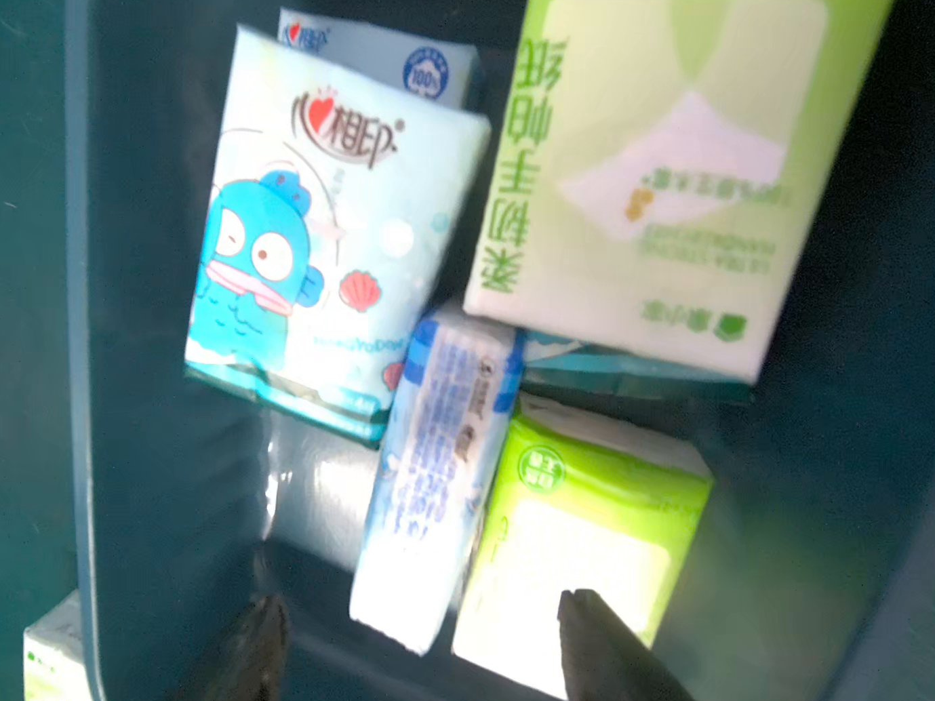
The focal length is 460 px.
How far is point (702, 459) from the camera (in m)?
0.13
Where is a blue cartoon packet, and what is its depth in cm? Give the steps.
Location: (323, 251)
Edges: (209, 200), (432, 280)
Apparent size = √((432 - 209)² + (280 - 200)²) = 237 px
Actual size ≈ 5.2 cm
Distance from the camera = focal length × actual size / apparent size = 460 × 5.2 / 237 = 10.1 cm
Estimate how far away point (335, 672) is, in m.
0.17
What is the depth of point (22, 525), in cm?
22.3
